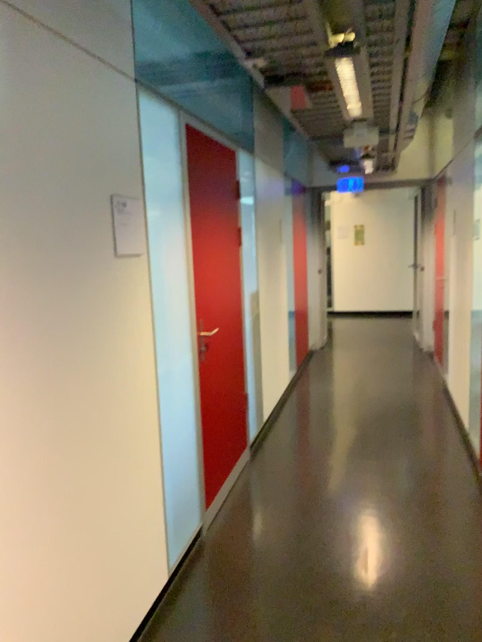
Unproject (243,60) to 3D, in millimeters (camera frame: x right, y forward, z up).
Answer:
(16, 2381, 1123)

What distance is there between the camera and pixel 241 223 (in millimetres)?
3621

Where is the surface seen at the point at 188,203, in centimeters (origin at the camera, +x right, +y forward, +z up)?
(-25, 265, 55)

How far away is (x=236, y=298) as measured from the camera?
11.4 feet

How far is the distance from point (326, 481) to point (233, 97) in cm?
267

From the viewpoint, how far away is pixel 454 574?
2.42m

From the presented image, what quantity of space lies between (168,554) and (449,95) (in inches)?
163

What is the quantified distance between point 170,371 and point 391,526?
4.74 ft

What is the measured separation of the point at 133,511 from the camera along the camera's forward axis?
2.04 metres

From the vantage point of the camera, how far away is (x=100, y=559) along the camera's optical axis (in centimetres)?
180

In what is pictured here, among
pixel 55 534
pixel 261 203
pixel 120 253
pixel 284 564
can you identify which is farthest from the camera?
pixel 261 203

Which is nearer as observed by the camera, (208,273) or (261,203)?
(208,273)

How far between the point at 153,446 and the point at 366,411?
2881 millimetres

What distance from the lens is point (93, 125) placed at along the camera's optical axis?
1.76 m

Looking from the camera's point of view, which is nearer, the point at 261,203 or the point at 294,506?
the point at 294,506

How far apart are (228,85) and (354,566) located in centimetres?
318

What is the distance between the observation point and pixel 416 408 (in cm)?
468

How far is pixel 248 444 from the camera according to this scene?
12.6 feet

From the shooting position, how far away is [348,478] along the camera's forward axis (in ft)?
11.1

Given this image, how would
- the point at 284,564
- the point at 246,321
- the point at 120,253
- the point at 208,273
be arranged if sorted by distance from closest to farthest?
1. the point at 120,253
2. the point at 284,564
3. the point at 208,273
4. the point at 246,321

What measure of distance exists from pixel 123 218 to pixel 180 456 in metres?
1.20

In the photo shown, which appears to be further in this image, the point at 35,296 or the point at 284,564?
the point at 284,564

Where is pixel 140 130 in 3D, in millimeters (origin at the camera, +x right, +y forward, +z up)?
(-388, 2102, 717)
